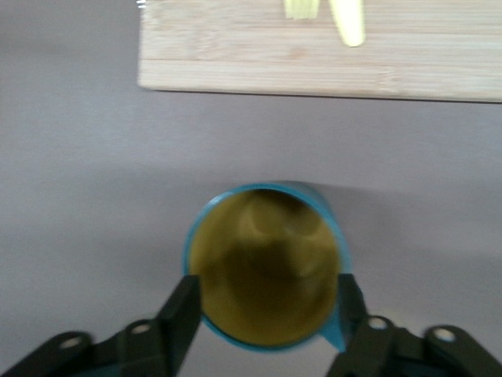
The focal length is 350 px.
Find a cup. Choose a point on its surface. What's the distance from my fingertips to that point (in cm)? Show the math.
Where the fingertips would meet: pixel (268, 288), depth ≈ 16.4 cm
Cup: pixel (267, 252), depth ≈ 24.8 cm
Ahead = object depth − fingertip depth = 24.8 − 16.4 = 8.4 cm
Right of the fingertips ≈ -0.6 cm
Down from the fingertips ≈ 0.5 cm
Distance = √(ahead² + right² + down²) = √(8.4² + (-0.6)² + 0.5²) = 8.4 cm
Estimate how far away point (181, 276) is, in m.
0.281
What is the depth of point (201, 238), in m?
0.190
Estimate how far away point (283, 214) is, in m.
0.246
